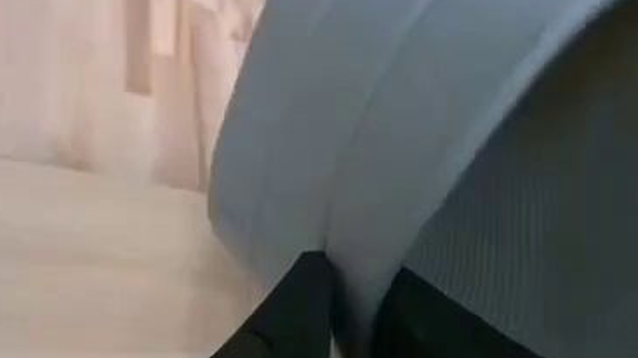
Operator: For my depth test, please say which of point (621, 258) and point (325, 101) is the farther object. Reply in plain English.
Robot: The more distant is point (621, 258).
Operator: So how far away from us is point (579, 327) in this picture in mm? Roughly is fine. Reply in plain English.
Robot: The camera is 156 millimeters from point (579, 327).
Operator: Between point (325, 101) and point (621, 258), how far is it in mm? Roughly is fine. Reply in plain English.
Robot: approx 98 millimeters
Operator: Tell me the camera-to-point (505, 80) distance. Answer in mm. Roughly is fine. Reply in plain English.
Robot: It's roughly 86 millimeters from the lens.
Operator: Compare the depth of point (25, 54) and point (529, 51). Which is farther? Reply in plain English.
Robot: The farther one is point (25, 54).
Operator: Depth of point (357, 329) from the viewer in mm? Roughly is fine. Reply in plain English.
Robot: Depth: 97 millimeters.
